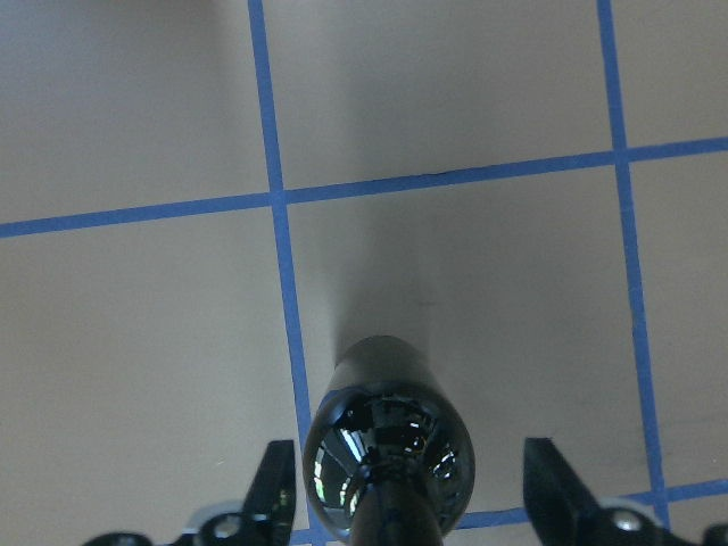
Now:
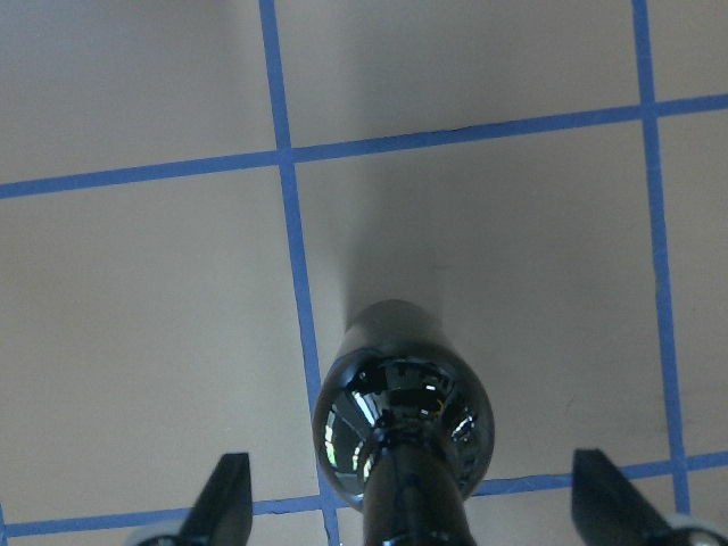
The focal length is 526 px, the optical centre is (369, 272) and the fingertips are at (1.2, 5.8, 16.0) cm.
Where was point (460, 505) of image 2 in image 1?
[439, 539]
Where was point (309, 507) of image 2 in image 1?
[299, 541]
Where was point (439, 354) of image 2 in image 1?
[422, 392]
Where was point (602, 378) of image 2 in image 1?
[583, 411]
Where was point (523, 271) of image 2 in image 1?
[506, 307]
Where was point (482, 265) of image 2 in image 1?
[467, 302]
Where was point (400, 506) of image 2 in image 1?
[384, 539]
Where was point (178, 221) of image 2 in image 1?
[173, 259]
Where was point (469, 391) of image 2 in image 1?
[450, 428]
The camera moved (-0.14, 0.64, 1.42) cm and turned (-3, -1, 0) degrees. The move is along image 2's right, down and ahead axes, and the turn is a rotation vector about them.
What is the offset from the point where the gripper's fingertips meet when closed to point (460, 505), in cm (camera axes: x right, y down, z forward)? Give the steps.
Same point in image 1: (439, 539)
Lens distortion: small
Without the rotation = (439, 539) rotated by (3, 1, 0) degrees = (447, 506)
Disparity in x = 447 - 460 = -13 px
Pixels from centre = 447 - 369 = 78 px
Depth = (focal length * move right - pixels from centre * move ahead) / disparity = (526 * (-0.14) - 78 * 1.42) / (-13) = (-73.64 - 110.76) / (-13) = -184.4 / (-13) = 14.2 cm
Right of the camera = (x - centre x) * depth / focal length = (460 - 369) * 14.2 / 526 = 2.5 cm
Down from the camera = (y - centre y) * depth / focal length = (505 - 272) * 14.2 / 526 = 6.3 cm
Offset = (right, down, depth) - fingertips = (2.5, 6.3, 14.2) - (1.2, 5.8, 16.0) = (1.3, 0.5, -1.8) cm
Between the fingers? yes
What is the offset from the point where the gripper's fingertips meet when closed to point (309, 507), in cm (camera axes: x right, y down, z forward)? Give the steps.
Same point in image 1: (299, 541)
Lens distortion: small
Without the rotation = (299, 541) rotated by (3, 1, 0) degrees = (310, 507)
Disparity in x = 310 - 309 = 1 px, too small to triangulate
Depth by eye: about 36.8 cm
Right of the camera = (x - centre x) * depth / focal length = (309 - 369) * 36.8 / 526 = -4.2 cm
Down from the camera = (y - centre y) * depth / focal length = (507 - 272) * 36.8 / 526 = 16.4 cm
Offset = (right, down, depth) - fingertips = (-4.2, 16.4, 36.8) - (1.2, 5.8, 16.0) = (-5.4, 10.6, 20.8) cm
Between the fingers? no
